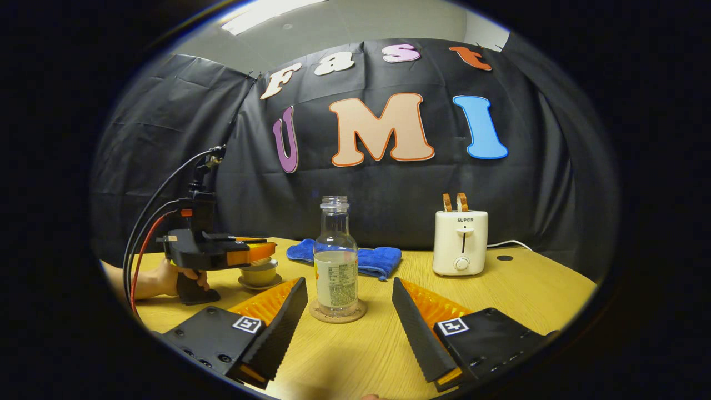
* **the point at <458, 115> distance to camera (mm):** 478
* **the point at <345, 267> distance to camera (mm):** 212
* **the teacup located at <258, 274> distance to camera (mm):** 270
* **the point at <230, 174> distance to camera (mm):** 744
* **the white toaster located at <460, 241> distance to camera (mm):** 326
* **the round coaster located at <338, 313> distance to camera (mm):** 216
